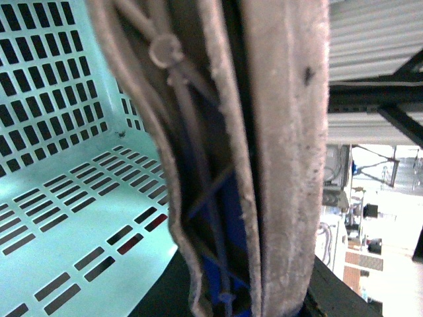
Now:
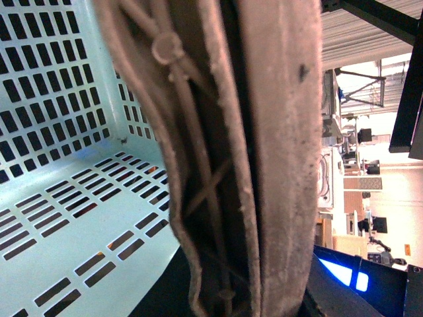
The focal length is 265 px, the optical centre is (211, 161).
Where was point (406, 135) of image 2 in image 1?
out of view
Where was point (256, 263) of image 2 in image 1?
moved
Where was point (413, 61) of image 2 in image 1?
out of view
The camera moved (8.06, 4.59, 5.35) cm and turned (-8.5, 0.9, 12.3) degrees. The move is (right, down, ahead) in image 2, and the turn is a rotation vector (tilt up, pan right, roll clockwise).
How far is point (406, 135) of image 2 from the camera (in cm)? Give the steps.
Same point in image 1: out of view, so can't triangulate
Depth ≈ 50.4 cm
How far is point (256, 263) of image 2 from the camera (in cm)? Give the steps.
Same point in image 1: it moved, so can't triangulate
Depth ≈ 7.6 cm
